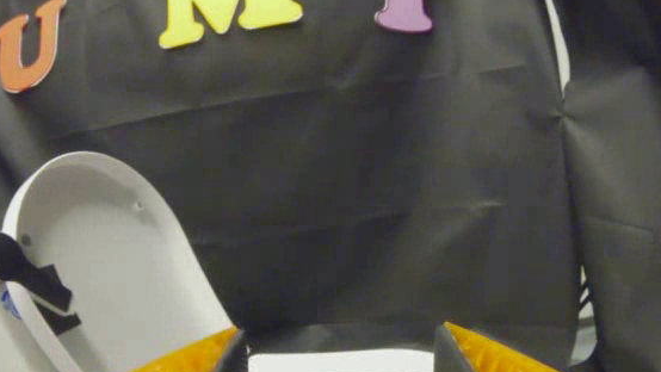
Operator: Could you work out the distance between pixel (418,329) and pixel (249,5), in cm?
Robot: Looks like 118 cm.
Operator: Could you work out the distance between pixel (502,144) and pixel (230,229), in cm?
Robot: Looks like 80 cm.
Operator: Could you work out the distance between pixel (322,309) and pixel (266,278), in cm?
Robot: Looks like 20 cm.
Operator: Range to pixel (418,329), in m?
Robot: Depth: 1.09 m.
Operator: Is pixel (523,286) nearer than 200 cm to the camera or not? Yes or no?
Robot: yes
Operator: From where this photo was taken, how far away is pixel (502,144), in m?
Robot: I'd say 0.95 m.
